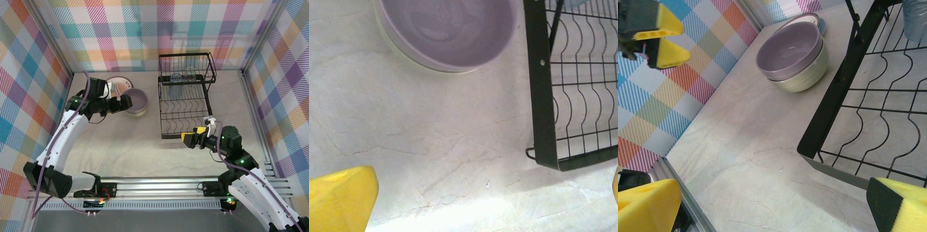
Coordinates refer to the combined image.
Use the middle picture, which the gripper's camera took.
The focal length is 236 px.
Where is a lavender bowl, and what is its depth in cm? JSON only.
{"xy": [445, 4], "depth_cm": 29.0}
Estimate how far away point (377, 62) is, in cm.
29.2
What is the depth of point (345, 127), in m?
0.27
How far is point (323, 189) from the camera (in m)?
0.07
